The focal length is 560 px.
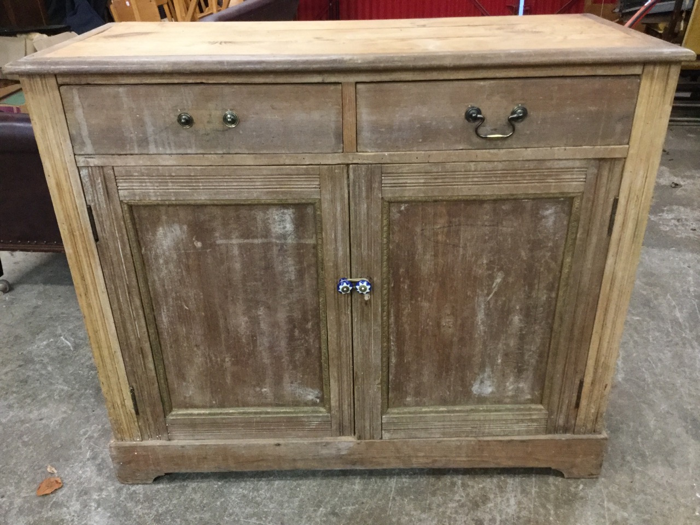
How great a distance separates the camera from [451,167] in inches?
44.4

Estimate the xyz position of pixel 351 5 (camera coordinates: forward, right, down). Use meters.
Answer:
(5.29, 0.01, -2.41)

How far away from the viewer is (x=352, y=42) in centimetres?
118

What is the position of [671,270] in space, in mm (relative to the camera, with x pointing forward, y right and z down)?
(2387, 1359, 36)

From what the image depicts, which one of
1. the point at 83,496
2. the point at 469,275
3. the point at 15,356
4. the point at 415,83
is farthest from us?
the point at 15,356

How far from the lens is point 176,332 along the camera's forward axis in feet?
4.34

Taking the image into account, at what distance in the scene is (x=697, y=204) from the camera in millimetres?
2914

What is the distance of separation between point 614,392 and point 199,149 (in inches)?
57.4

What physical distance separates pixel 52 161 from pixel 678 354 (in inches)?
77.3

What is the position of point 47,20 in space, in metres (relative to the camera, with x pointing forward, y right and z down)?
(4.10, -2.20, -1.76)

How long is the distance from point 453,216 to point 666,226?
6.59ft

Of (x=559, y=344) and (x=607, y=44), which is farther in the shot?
(x=559, y=344)

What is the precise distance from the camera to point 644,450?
5.15ft

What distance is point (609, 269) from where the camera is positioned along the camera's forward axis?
1233mm

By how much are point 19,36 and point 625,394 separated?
13.5ft

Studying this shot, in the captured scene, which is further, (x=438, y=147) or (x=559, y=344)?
(x=559, y=344)

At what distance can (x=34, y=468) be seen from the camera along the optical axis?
1.55 m

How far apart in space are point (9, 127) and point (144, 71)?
1.12 metres

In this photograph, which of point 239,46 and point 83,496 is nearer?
point 239,46

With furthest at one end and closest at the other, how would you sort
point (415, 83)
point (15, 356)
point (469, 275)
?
point (15, 356), point (469, 275), point (415, 83)

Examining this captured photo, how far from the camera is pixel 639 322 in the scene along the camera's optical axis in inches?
82.2

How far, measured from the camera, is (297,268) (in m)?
1.25

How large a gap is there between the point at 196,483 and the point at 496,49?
1284 mm
